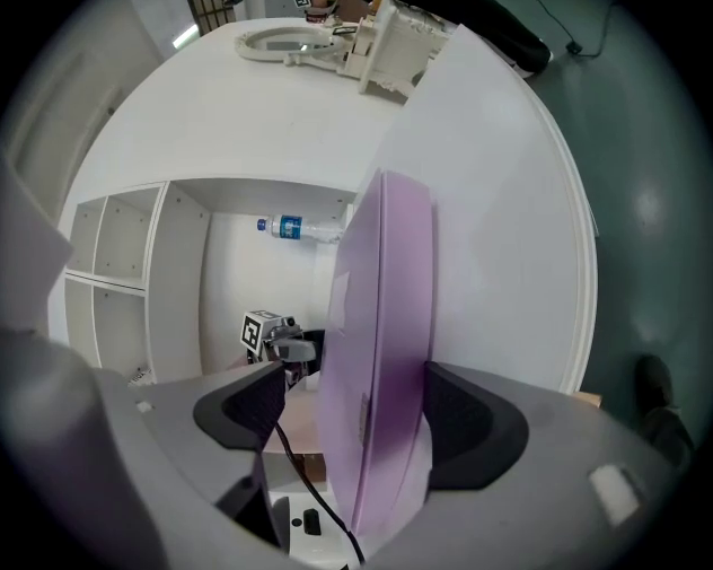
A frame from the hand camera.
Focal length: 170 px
**Question:** How far back from the lens is the surface at 322,150? Answer in a sentence.
**Answer:** Along the camera's viewing axis, the surface at 322,150 is 0.471 metres out.

**Question:** How far apart are the surface at 502,203 and the surface at 322,150 in real space, point to point? Answer in a sentence.
**Answer:** The vector from the surface at 502,203 to the surface at 322,150 has a length of 0.606 metres.

**Question:** For this image, is the surface at 298,229 less than 0.21 metres away from the camera? Return a boolean.
**Answer:** false

**Question:** Give me the depth of the surface at 407,201. Answer in a sentence.
**Answer:** The z-distance from the camera to the surface at 407,201 is 0.095 metres.

**Question:** please estimate depth for the surface at 249,292
Answer in a sentence.
**Answer:** The distance between the lens and the surface at 249,292 is 0.563 metres.

